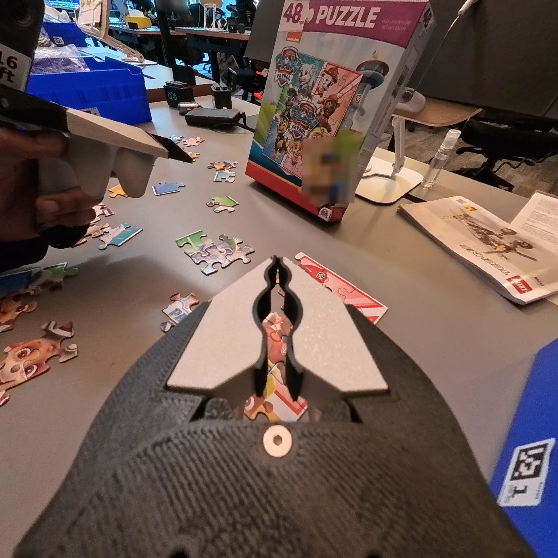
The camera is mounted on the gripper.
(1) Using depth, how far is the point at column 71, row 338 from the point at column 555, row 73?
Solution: Approx. 48.0 centimeters
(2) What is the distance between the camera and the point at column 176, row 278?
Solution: Approx. 25.5 centimeters
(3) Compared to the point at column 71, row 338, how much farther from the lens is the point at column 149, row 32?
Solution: Approx. 274.2 centimeters
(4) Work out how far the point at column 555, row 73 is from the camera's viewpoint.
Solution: Approx. 20.4 centimeters
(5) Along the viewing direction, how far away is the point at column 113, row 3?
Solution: Approx. 324.4 centimeters
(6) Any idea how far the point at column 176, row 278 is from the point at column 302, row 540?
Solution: Approx. 25.0 centimeters
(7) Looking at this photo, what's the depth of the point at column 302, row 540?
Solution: Approx. 3.8 centimeters
